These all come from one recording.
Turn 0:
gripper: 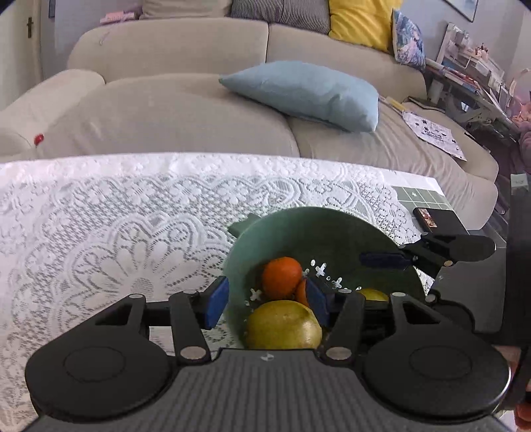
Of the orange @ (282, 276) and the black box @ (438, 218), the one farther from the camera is the black box.
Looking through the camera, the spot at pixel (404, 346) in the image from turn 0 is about 56 mm away.
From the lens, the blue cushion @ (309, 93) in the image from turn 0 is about 581 mm away.
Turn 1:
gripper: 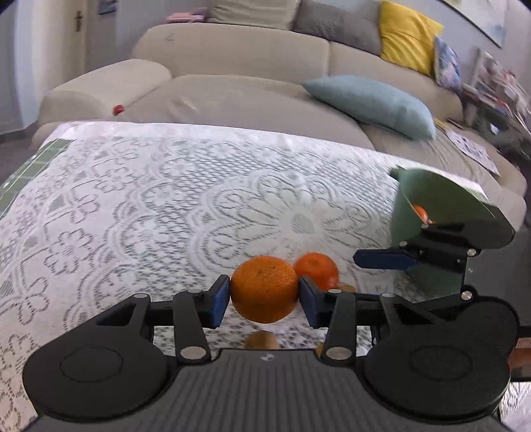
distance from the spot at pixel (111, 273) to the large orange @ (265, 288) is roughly 163 mm
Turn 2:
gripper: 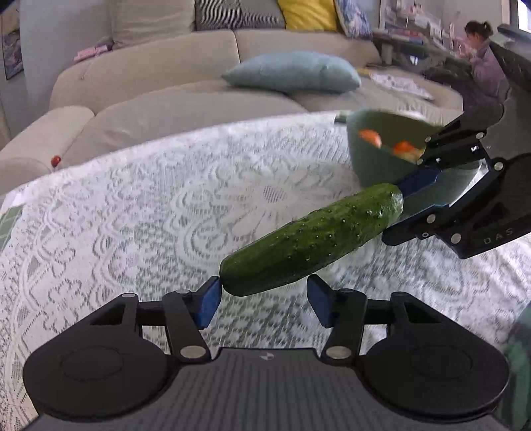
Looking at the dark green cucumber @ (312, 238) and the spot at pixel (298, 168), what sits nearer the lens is the dark green cucumber @ (312, 238).
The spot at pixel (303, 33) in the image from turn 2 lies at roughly 1085 mm from the camera.
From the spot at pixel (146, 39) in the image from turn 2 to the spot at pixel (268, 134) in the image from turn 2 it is 1022 mm.
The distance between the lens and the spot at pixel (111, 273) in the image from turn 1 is 201 mm.
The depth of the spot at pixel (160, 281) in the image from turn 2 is 209 mm.
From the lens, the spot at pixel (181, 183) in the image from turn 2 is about 331 mm away.
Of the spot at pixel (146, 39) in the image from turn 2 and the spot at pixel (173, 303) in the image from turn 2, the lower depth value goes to the spot at pixel (173, 303) in the image from turn 2.
